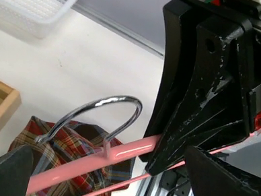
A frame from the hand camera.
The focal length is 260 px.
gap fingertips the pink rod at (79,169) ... 47 millimeters
